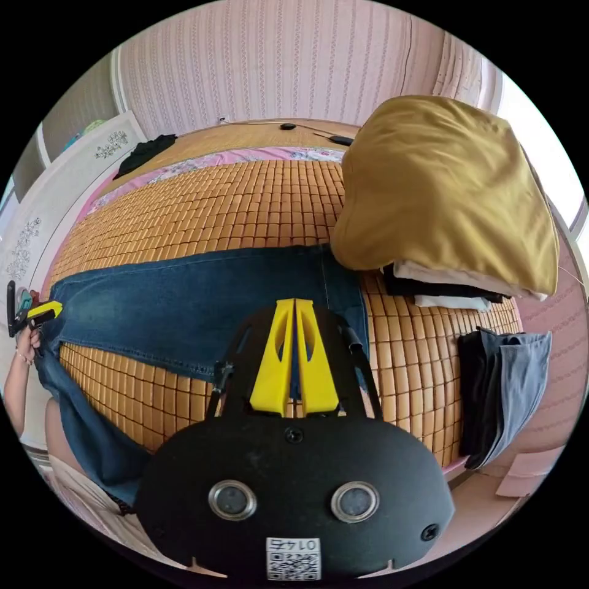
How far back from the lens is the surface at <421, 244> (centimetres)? ~10.5 cm
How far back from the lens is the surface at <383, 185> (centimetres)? ~12.5 cm
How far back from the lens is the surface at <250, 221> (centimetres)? ~31.8 cm
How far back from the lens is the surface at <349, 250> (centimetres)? ~16.1 cm
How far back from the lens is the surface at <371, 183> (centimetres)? ~13.6 cm
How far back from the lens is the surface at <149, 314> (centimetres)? ~22.3 cm
